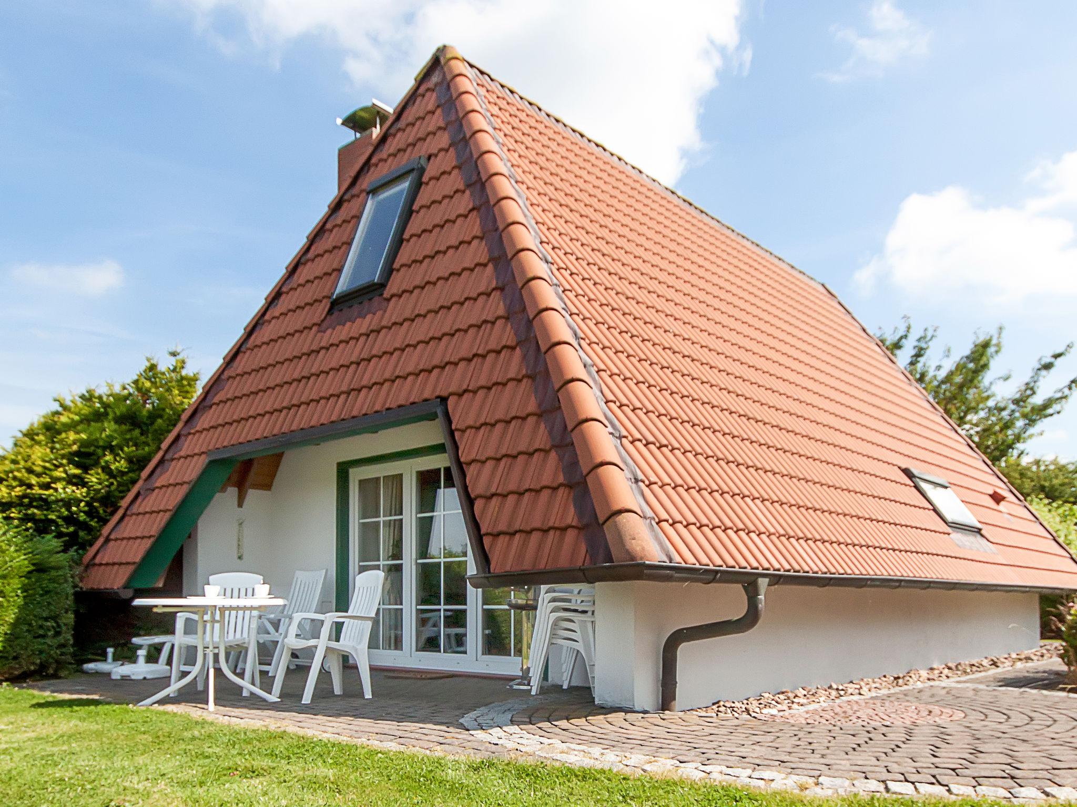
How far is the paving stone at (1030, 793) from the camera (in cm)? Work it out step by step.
Endpoints: (1010, 792), (1043, 794)
Physical size ~ 15.6 cm
Size in the image = sqrt((1043 - 1010)**2 + (794 - 792)**2) = 33 px
Focal length ~ 910 px
Distance = focal length * physical size / size in the image = 910 * 15.6 / 33 = 430.2 cm
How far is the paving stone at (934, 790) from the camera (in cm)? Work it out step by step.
Endpoints: (915, 788), (948, 790)
Physical size ~ 15.2 cm
Size in the image = sqrt((948 - 915)**2 + (790 - 788)**2) = 33 px
Distance = focal length * physical size / size in the image = 910 * 15.2 / 33 = 419.2 cm
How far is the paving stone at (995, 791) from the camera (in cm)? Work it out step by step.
Endpoints: (975, 790), (1009, 793)
Physical size ~ 16.2 cm
Size in the image = sqrt((1009 - 975)**2 + (793 - 790)**2) = 34 px
Distance = focal length * physical size / size in the image = 910 * 16.2 / 34 = 433.6 cm
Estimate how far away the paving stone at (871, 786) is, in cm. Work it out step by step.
Endpoints: (853, 785), (885, 786)
Physical size ~ 15.2 cm
Size in the image = sqrt((885 - 853)**2 + (786 - 785)**2) = 32 px
Distance = focal length * physical size / size in the image = 910 * 15.2 / 32 = 432.2 cm
